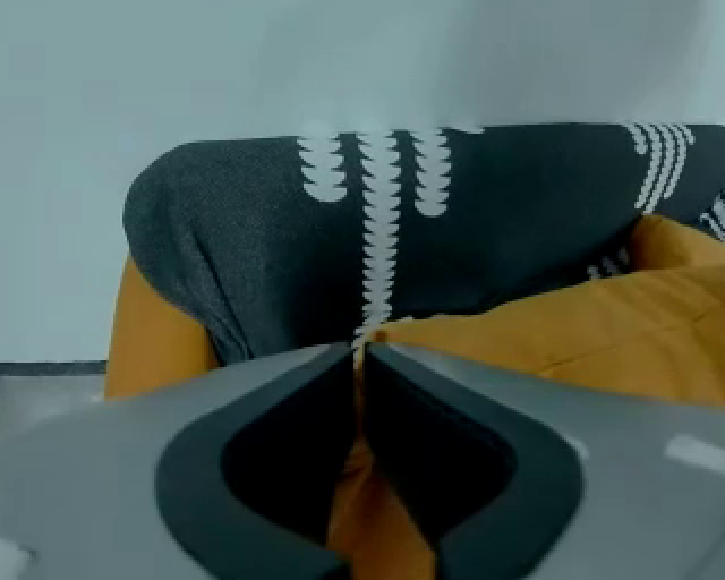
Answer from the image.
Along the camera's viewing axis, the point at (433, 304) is 0.55 m out.
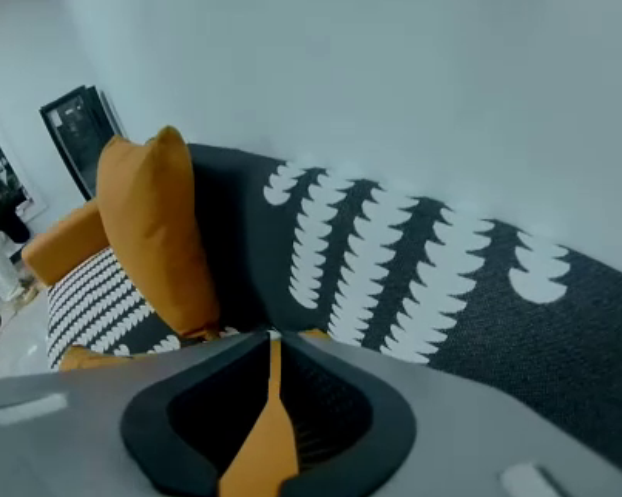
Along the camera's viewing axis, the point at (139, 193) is 0.25 m out.
